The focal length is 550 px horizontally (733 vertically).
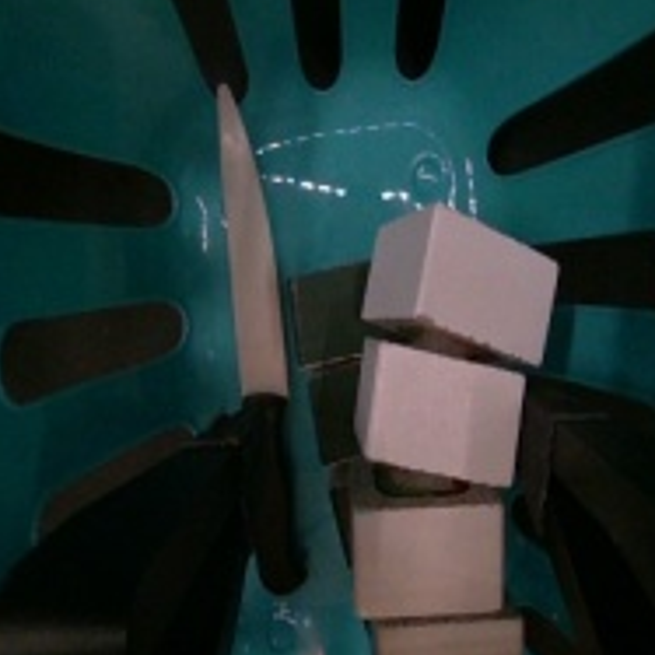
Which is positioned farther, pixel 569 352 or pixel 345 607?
pixel 345 607

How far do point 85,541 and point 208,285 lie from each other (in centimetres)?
10.9

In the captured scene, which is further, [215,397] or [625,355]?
[215,397]

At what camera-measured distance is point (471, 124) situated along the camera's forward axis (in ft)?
0.58

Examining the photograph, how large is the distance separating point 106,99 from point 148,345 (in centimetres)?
5.4

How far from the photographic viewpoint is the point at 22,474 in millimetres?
126

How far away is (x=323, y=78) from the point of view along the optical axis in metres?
0.17

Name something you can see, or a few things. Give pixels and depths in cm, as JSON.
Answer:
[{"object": "knife", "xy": [257, 323], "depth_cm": 18.0}]

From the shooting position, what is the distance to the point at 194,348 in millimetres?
187

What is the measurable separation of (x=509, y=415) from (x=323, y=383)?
0.05 metres

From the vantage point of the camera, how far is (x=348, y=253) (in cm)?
18.4

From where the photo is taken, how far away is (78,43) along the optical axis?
12.8cm

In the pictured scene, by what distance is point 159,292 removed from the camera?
173mm

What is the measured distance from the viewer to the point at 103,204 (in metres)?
0.15

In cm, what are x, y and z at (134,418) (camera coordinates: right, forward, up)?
(-5.6, 16.3, -2.0)

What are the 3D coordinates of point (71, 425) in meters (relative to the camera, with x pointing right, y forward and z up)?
(-0.064, 0.140, -0.018)

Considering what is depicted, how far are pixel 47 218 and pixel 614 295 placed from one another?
0.14m

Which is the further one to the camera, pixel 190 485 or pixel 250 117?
pixel 250 117
